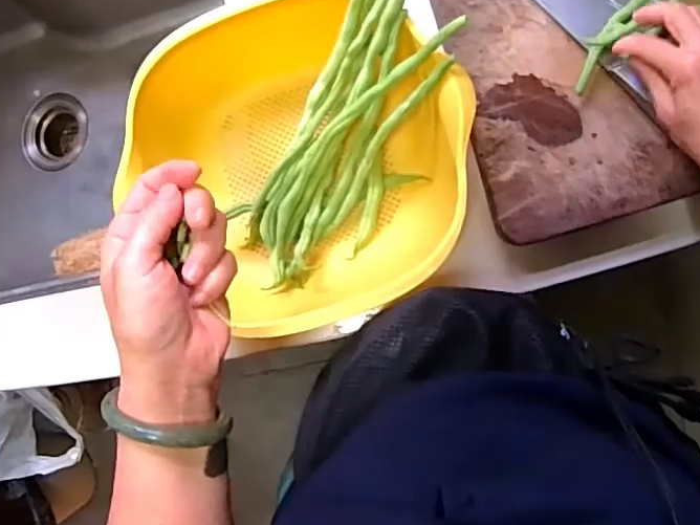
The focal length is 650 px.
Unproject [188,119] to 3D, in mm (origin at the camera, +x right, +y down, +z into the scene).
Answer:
(-143, -123, 546)

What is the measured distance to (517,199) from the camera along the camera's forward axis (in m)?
0.508

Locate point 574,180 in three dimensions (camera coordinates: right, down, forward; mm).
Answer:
(182, -63, 500)

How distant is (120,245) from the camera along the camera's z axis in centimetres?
32.0

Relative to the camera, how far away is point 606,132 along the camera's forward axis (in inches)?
19.62

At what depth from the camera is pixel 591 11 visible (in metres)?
0.491

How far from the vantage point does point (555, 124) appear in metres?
0.505

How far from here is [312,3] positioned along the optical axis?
0.581 metres

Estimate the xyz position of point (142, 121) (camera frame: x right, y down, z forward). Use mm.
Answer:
(-172, -113, 507)

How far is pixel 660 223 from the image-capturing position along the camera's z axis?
20.75 inches

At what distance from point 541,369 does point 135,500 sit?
273 mm

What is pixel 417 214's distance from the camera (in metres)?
0.540

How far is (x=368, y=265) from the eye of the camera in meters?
0.542
